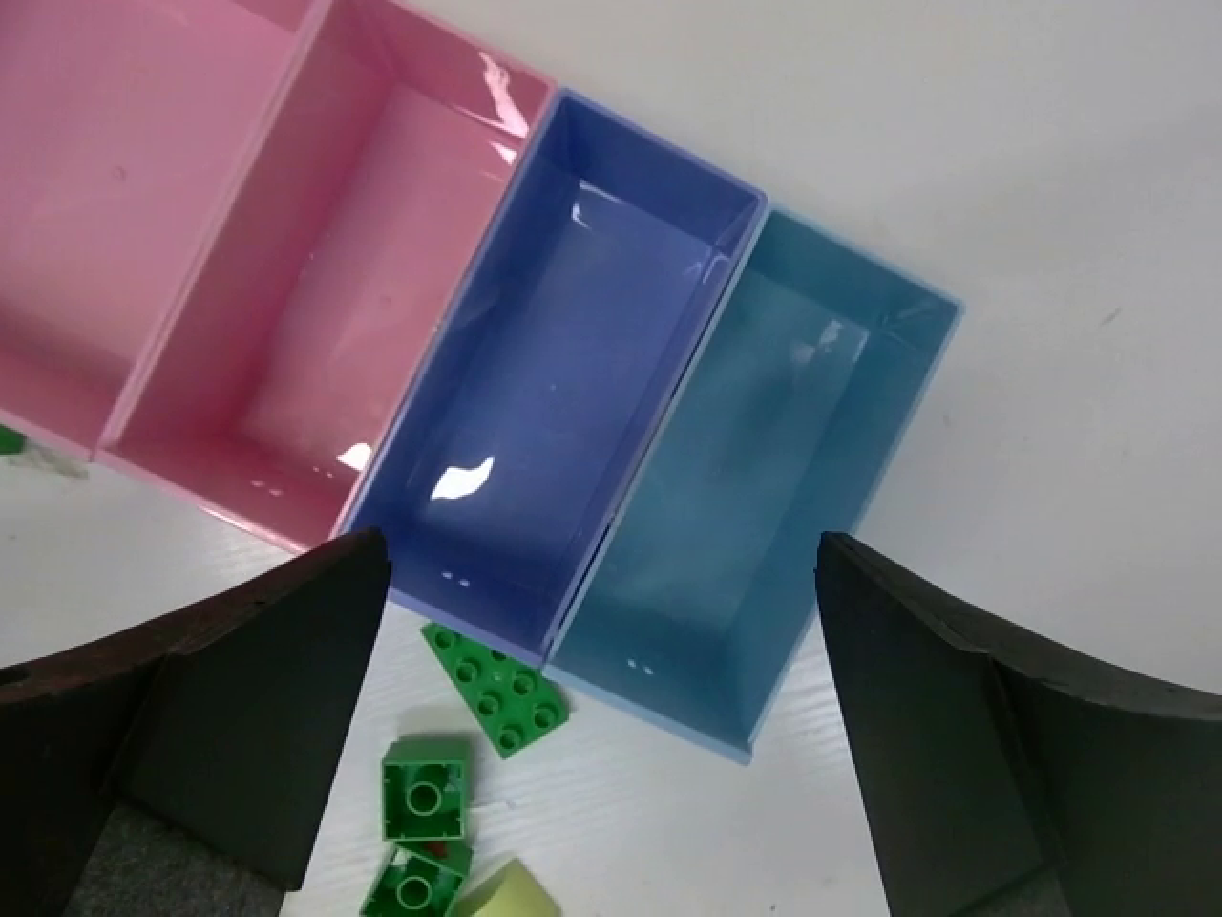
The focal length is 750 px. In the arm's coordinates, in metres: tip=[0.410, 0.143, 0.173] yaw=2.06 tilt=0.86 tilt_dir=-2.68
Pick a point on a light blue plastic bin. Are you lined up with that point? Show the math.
Light blue plastic bin: at (808, 377)
Spot straight below the gripper: (599, 509)
Gap right in the picture ≈ 0.086 m
Gap up in the picture ≈ 0.049 m
Picture right, in the arm's axes = (cos(yaw), sin(yaw)) = (cos(2.06), sin(2.06)) = (-0.470, 0.883)
Picture up, in the arm's axes = (-sin(yaw), cos(yaw)) = (-0.883, -0.470)
Move = gap right * picture right + gap up * picture up = 0.086 * (-0.470, 0.883) + 0.049 * (-0.883, -0.470) = (-0.084, 0.053) m
Target = tip + move = (0.410, 0.143) + (-0.084, 0.053) = (0.326, 0.196) m
Distance to move = sqrt((-0.084)^2 + 0.053^2) = 0.099 m
Lined up (within 0.02 m)? 0.099 >= 0.02, so no
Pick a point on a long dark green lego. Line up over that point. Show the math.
Long dark green lego: at (426, 772)
Spot straight below the gripper: (599, 509)
Gap right in the picture ≈ -0.066 m
Gap up in the picture ≈ -0.107 m
Picture right, in the arm's axes = (cos(yaw), sin(yaw)) = (cos(2.06), sin(2.06)) = (-0.470, 0.883)
Picture up, in the arm's axes = (-sin(yaw), cos(yaw)) = (-0.883, -0.470)
Move = gap right * picture right + gap up * picture up = -0.066 * (-0.470, 0.883) + (-0.107) * (-0.883, -0.470) = (0.126, -0.008) m
Target = tip + move = (0.410, 0.143) + (0.126, -0.008) = (0.536, 0.135) m
Distance to move = sqrt(0.126^2 + (-0.008)^2) = 0.126 m
Lined up to begin with (within 0.02 m)? 0.126 >= 0.02, so no
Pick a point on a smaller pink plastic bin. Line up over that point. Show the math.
Smaller pink plastic bin: at (270, 386)
Spot straight below the gripper: (599, 509)
Gap right in the picture ≈ -0.129 m
Gap up in the picture ≈ 0.043 m
Picture right, in the arm's axes = (cos(yaw), sin(yaw)) = (cos(2.06), sin(2.06)) = (-0.470, 0.883)
Picture up, in the arm's axes = (-sin(yaw), cos(yaw)) = (-0.883, -0.470)
Move = gap right * picture right + gap up * picture up = -0.129 * (-0.470, 0.883) + 0.043 * (-0.883, -0.470) = (0.023, -0.134) m
Target = tip + move = (0.410, 0.143) + (0.023, -0.134) = (0.433, 0.009) m
Distance to move = sqrt(0.023^2 + (-0.134)^2) = 0.136 m
Lined up to begin with (within 0.02 m)? 0.136 >= 0.02, so no
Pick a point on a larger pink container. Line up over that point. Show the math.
Larger pink container: at (249, 211)
Spot straight below the gripper: (599, 509)
Gap right in the picture ≈ -0.111 m
Gap up in the picture ≈ 0.093 m
Picture right, in the arm's axes = (cos(yaw), sin(yaw)) = (cos(2.06), sin(2.06)) = (-0.470, 0.883)
Picture up, in the arm's axes = (-sin(yaw), cos(yaw)) = (-0.883, -0.470)
Move = gap right * picture right + gap up * picture up = -0.111 * (-0.470, 0.883) + 0.093 * (-0.883, -0.470) = (-0.030, -0.142) m
Target = tip + move = (0.410, 0.143) + (-0.030, -0.142) = (0.380, 0.001) m
Distance to move = sqrt((-0.030)^2 + (-0.142)^2) = 0.145 m
Lined up to begin with (within 0.02 m)? 0.145 >= 0.02, so no
